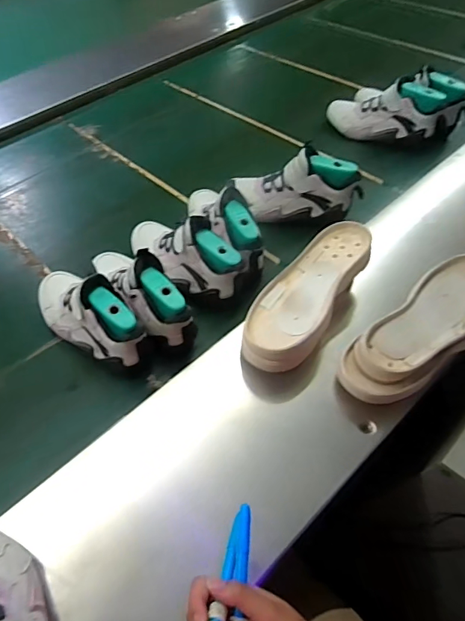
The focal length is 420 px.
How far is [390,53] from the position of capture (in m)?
1.193

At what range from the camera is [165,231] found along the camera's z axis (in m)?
0.709

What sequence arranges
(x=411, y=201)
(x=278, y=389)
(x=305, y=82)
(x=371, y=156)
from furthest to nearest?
(x=411, y=201)
(x=305, y=82)
(x=371, y=156)
(x=278, y=389)

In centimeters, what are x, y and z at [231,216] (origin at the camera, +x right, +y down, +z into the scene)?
(-1.0, -14.4, 65.4)

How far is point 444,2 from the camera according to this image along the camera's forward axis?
1.571 metres

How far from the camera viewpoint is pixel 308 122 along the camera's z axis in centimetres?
128.0

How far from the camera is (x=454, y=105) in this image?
3.043 feet

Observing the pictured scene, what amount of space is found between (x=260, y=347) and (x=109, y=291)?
20.7 cm

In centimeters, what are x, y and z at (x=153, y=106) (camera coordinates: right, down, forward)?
(-20.8, -51.3, 104.7)

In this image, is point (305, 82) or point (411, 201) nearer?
point (305, 82)

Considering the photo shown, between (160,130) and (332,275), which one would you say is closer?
(332,275)

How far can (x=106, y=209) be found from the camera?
2.740 feet

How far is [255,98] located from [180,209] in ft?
2.268

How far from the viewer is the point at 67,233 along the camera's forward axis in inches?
31.73

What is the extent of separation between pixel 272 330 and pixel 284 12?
4.033 ft

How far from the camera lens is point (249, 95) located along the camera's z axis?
1.313 m

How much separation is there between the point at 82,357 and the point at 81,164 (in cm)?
50.8

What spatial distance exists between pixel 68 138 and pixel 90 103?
13.2cm

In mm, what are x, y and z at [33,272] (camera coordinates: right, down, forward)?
(-353, -69, 697)

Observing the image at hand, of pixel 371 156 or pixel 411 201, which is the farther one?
pixel 411 201

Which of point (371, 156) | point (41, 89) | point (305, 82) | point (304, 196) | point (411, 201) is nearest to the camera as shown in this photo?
point (304, 196)

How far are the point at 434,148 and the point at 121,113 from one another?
712mm

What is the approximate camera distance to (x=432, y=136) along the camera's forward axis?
929 mm
